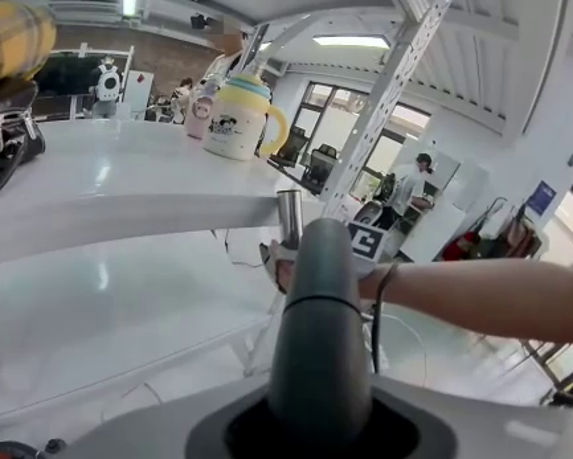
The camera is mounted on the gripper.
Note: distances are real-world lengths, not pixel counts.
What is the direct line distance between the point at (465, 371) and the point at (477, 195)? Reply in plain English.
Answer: Roughly 7.9 feet in a straight line.
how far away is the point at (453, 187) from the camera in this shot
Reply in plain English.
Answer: That's 7.7 feet.
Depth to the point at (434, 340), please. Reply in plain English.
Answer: Roughly 4.0 feet.
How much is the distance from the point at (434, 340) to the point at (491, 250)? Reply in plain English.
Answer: Roughly 5.5 feet in a straight line.
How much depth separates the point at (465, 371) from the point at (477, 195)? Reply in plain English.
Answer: Just about 3.7 feet.
